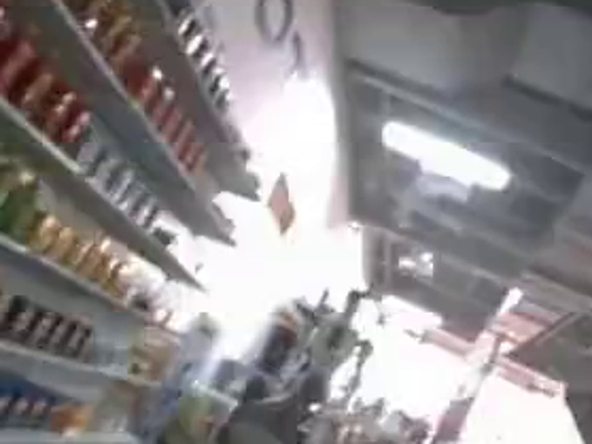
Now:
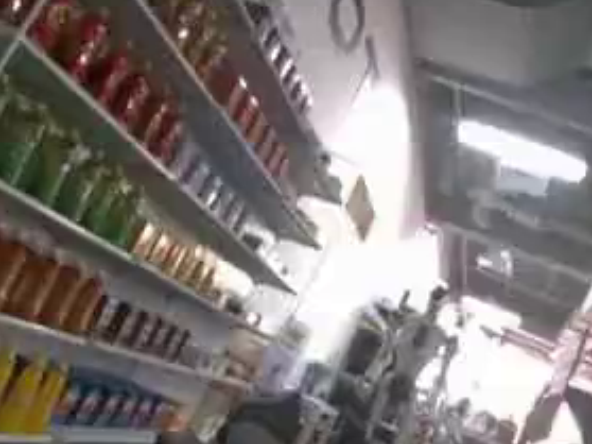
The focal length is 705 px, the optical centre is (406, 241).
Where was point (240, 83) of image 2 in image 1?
[155, 75]
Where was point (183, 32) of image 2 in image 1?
[93, 20]
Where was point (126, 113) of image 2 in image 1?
[25, 100]
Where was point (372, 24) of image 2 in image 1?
[300, 21]
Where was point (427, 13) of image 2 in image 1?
[357, 14]
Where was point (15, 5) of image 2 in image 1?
out of view
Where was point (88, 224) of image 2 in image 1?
out of view
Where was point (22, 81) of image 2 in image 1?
out of view
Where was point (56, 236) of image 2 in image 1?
out of view
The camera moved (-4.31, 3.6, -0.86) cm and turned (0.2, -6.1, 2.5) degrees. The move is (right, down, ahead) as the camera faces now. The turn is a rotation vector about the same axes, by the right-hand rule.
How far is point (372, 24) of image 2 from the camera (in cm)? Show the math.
In image 1: (300, 21)
Lens distortion: small
Without the rotation = (300, 21) rotated by (-0.2, 6.1, -2.5) degrees = (367, 29)
Parallax in x = 367 − 372 = -5 px, too small to triangulate
Estimated depth ≈ 515.5 cm
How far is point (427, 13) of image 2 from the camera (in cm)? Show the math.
In image 1: (357, 14)
Lens distortion: small
Without the rotation = (357, 14) rotated by (-0.2, 6.1, -2.5) degrees = (422, 18)
Parallax in x = 422 − 427 = -5 px, too small to triangulate
Estimated depth ≈ 566.3 cm
